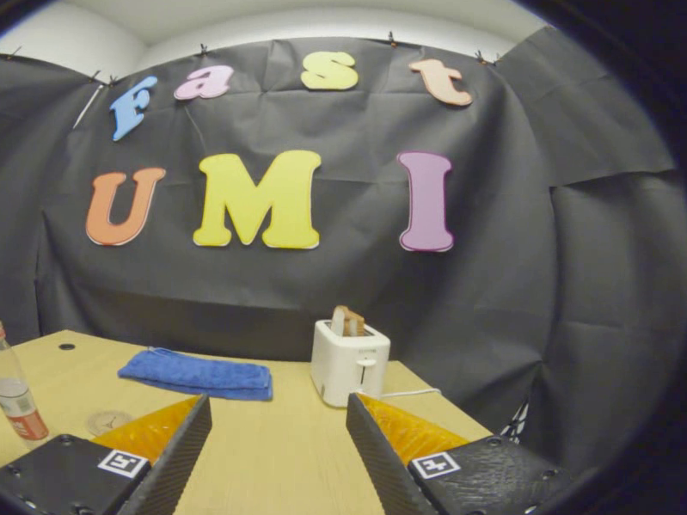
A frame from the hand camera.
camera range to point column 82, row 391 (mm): 295
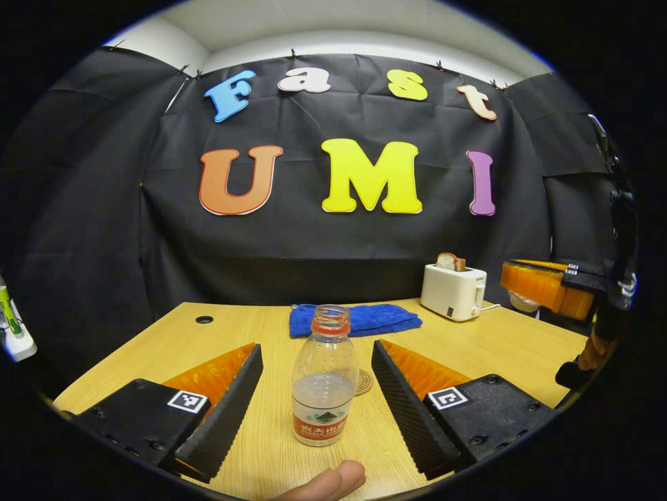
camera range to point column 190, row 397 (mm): 57
